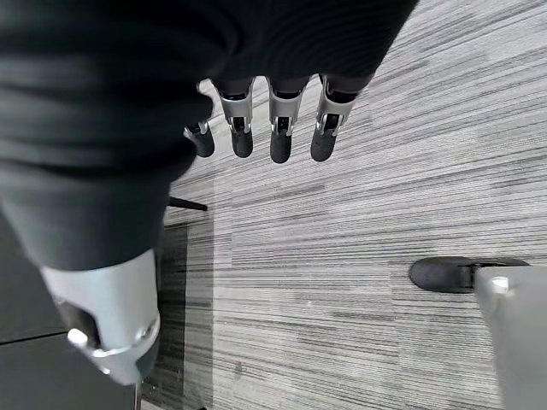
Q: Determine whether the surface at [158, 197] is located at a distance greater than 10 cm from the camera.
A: No
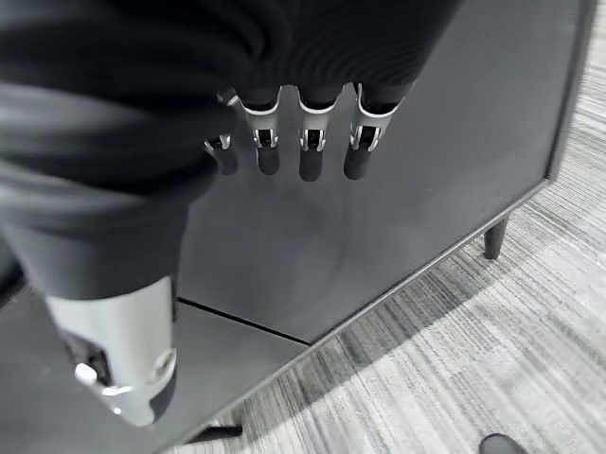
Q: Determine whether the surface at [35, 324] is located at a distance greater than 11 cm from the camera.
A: Yes
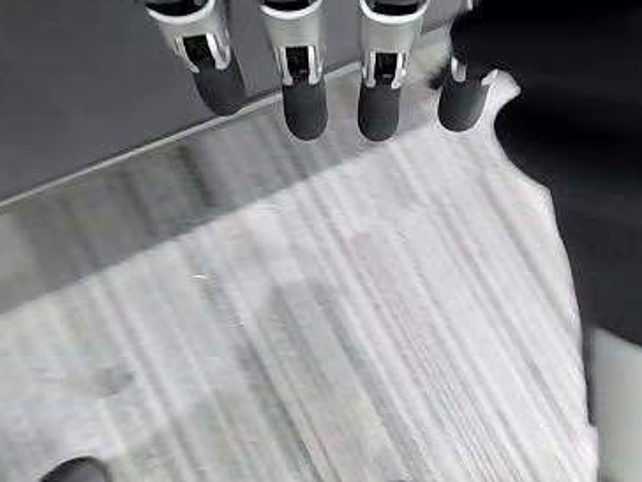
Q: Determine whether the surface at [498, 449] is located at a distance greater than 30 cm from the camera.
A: Yes
